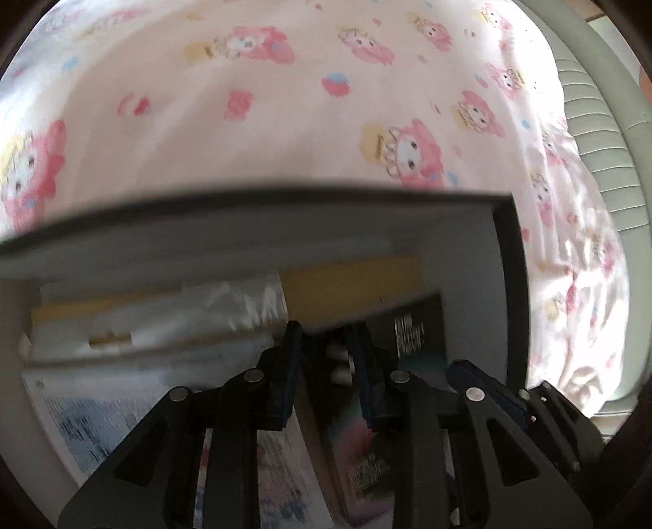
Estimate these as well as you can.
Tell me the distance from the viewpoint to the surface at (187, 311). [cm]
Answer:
11.4
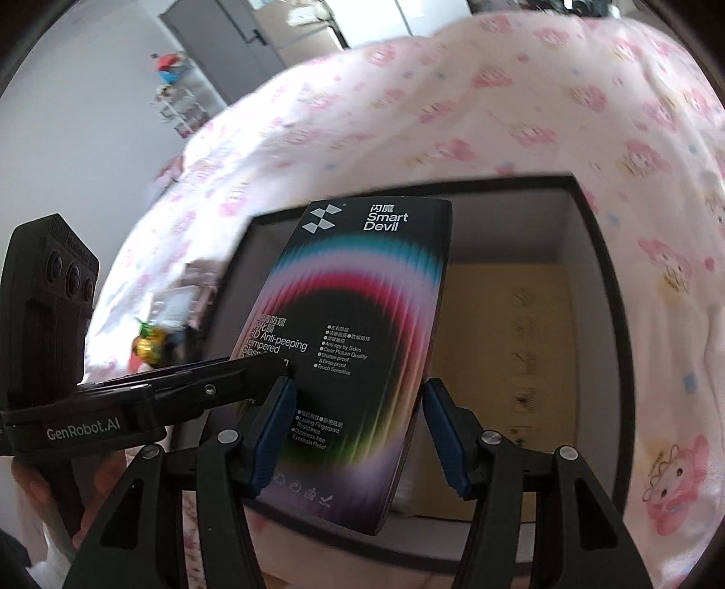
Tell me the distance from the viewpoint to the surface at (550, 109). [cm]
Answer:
31.2
